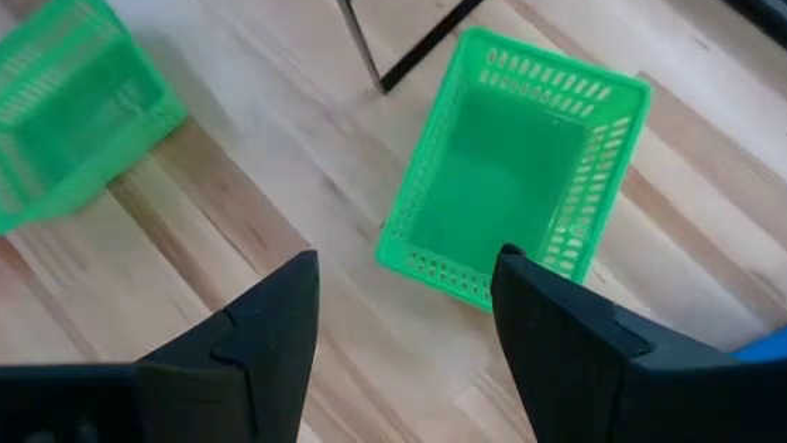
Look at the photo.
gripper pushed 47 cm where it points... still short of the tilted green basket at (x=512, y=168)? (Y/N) N
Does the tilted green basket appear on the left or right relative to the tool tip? Hmm, right.
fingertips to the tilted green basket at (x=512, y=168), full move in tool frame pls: The gripper should go 9.1 cm right, 4.2 cm down and 20.8 cm forward.
